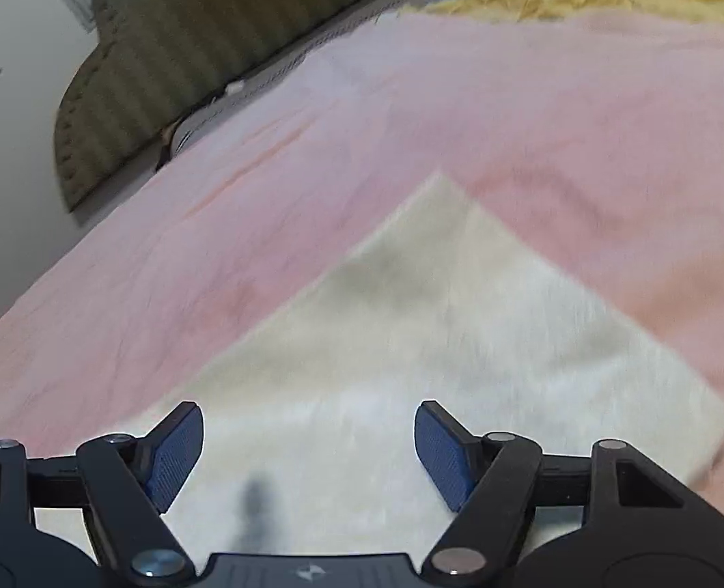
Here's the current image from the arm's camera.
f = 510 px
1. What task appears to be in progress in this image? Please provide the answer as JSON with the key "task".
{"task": "handling or folding a piece of cloth with a gripper"}
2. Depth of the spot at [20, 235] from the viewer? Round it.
~136 cm
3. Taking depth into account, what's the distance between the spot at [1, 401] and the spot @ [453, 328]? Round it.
~47 cm
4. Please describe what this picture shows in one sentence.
The picture shows a black two-fingered gripper with blue pads above a whitish cloth that is spread over a pink fabric surface, with a dark padded or ribbed object in the background.
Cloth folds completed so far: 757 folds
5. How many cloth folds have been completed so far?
A total of 757 folds have been completed so far.
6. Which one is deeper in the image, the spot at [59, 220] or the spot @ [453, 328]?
The spot at [59, 220]
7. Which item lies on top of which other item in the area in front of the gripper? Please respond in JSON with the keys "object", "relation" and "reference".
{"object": "white cloth", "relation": "on", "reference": "pink fabric"}
